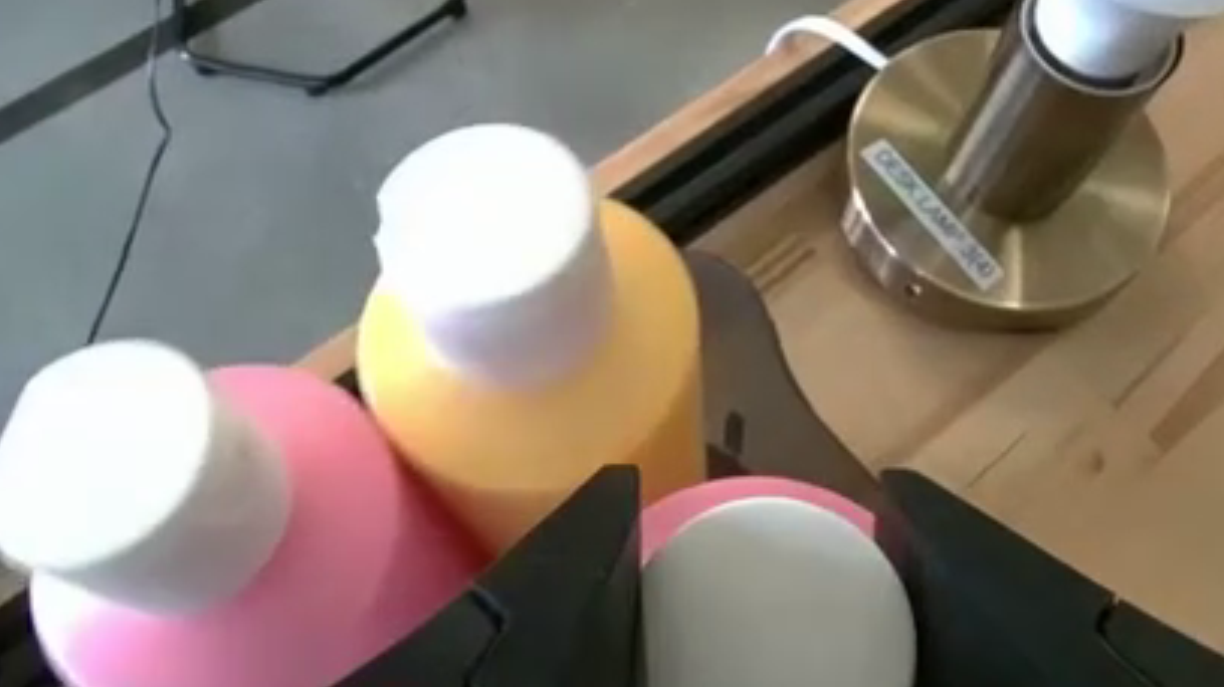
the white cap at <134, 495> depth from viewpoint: 100 mm
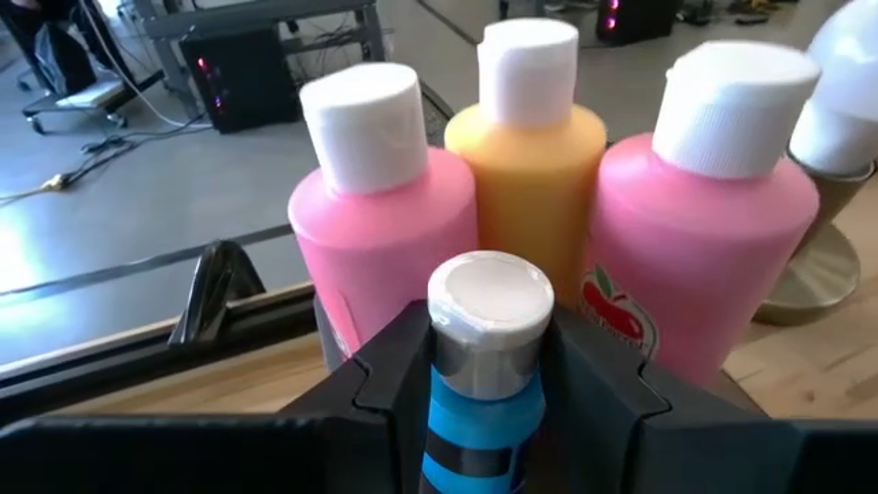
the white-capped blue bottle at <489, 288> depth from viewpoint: 93 mm
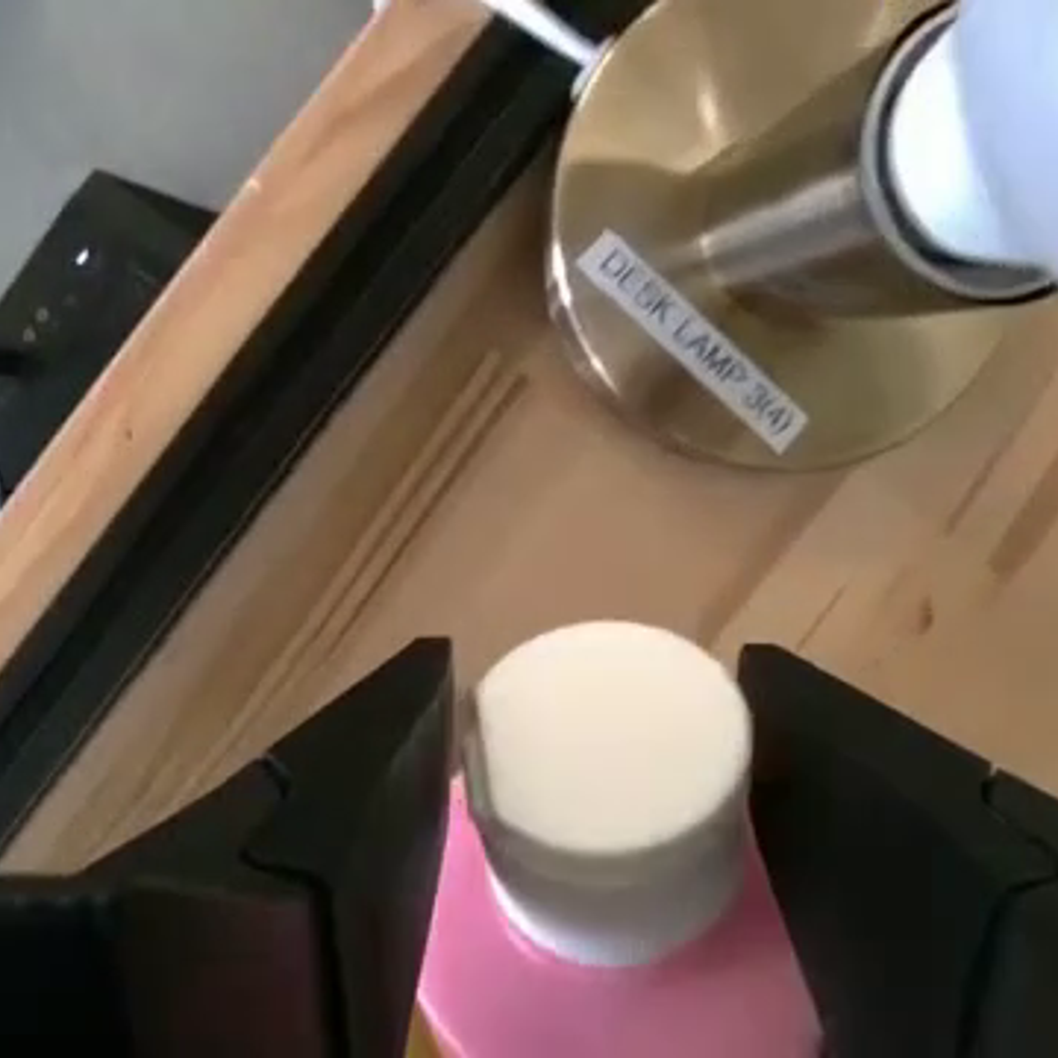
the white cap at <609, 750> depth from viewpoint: 89 mm
